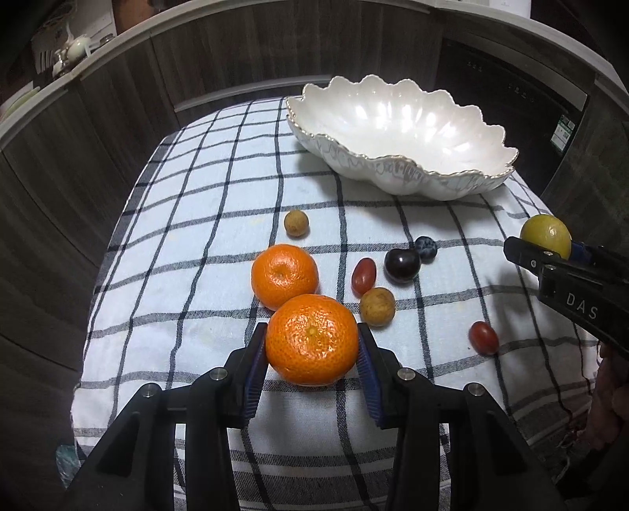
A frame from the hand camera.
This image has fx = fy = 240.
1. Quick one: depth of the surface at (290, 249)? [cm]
About 16.2 cm.
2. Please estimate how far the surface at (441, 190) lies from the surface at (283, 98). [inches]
I get 15.1 in.
